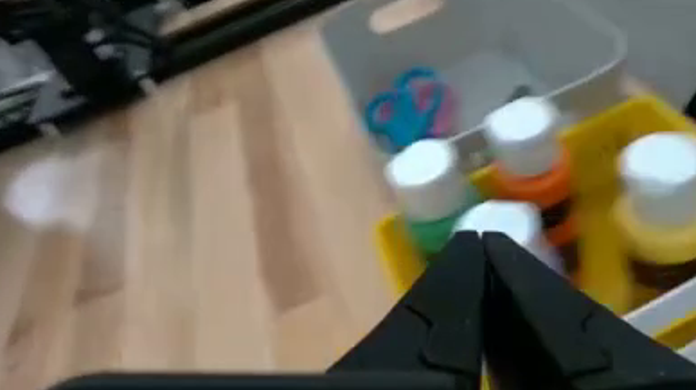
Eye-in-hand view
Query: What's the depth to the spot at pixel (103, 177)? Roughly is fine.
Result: About 54 centimetres
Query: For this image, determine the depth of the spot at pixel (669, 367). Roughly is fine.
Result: About 6 centimetres
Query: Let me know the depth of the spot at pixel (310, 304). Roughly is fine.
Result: About 34 centimetres
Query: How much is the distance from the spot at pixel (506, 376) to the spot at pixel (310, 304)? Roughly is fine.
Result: About 27 centimetres
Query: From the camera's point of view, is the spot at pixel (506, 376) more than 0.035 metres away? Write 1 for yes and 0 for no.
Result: 1
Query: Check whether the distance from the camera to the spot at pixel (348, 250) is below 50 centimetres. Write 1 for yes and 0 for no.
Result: 1
